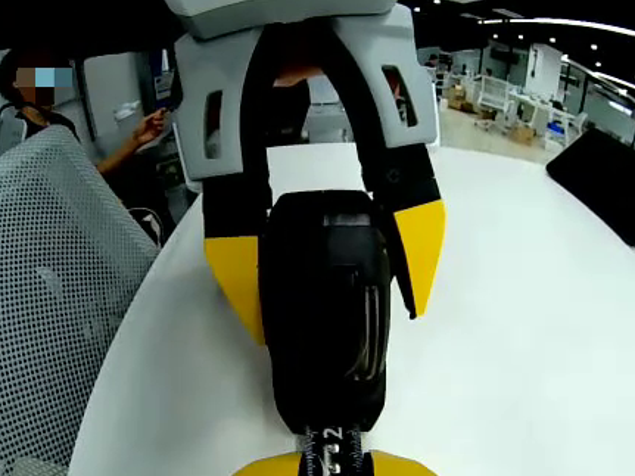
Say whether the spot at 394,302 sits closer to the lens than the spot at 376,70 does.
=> No
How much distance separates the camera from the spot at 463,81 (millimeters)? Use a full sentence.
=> Looking through the camera, the spot at 463,81 is about 3357 mm away.
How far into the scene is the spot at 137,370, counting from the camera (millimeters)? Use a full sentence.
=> In this image, the depth of the spot at 137,370 is roughly 148 mm.
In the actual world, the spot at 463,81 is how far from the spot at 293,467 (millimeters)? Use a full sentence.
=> The distance from the spot at 463,81 to the spot at 293,467 is 4324 mm.
